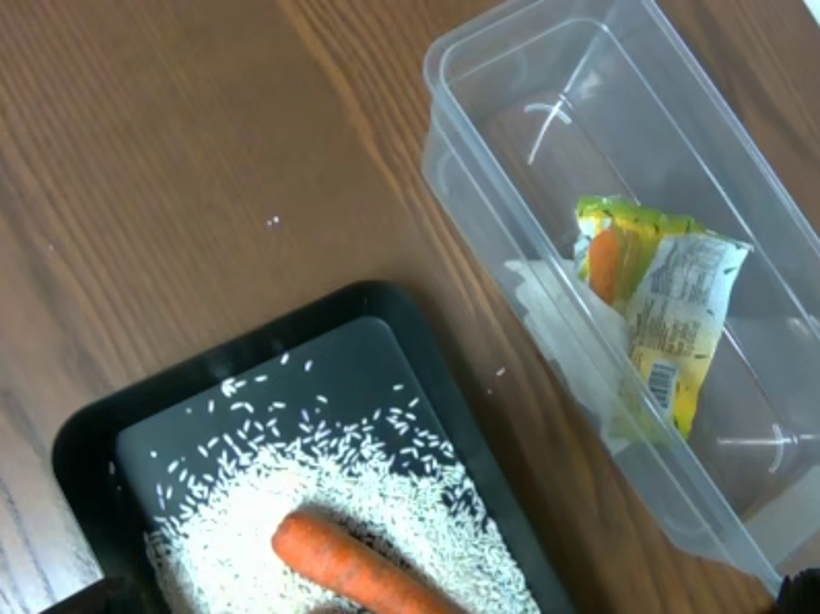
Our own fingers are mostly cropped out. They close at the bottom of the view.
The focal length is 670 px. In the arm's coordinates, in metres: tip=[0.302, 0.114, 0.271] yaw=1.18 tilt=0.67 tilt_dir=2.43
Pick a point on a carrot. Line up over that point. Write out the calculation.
Carrot: at (318, 547)
Where the gripper would land: (336, 518)
Offset right in the picture ~ -0.010 m
Offset up in the picture ~ -0.013 m
Picture right, in the arm's axes = (cos(yaw), sin(yaw)) = (cos(1.18), sin(1.18)) = (0.381, 0.925)
Picture up, in the arm's axes = (-sin(yaw), cos(yaw)) = (-0.925, 0.381)
Move = offset right * picture right + offset up * picture up = -0.010 * (0.381, 0.925) + (-0.013) * (-0.925, 0.381) = (0.008, -0.014) m
Goal = tip + move = (0.302, 0.114) + (0.008, -0.014) = (0.310, 0.100) m
Length of the move = sqrt(0.008**2 + (-0.014)**2) = 0.016 m
Already lined up (within 0.02 m)? 0.016 < 0.02, so yes
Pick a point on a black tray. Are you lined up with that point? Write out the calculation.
Black tray: at (367, 312)
Where the gripper would land: (336, 518)
Offset right in the picture ~ 0.012 m
Offset up in the picture ~ 0.114 m
Picture right, in the arm's axes = (cos(yaw), sin(yaw)) = (cos(1.18), sin(1.18)) = (0.381, 0.925)
Picture up, in the arm's axes = (-sin(yaw), cos(yaw)) = (-0.925, 0.381)
Move = offset right * picture right + offset up * picture up = 0.012 * (0.381, 0.925) + 0.114 * (-0.925, 0.381) = (-0.101, 0.055) m
Goal = tip + move = (0.302, 0.114) + (-0.101, 0.055) = (0.201, 0.169) m
Length of the move = sqrt((-0.101)**2 + 0.055**2) = 0.115 m
Lined up (within 0.02 m)? 0.115 >= 0.02, so no
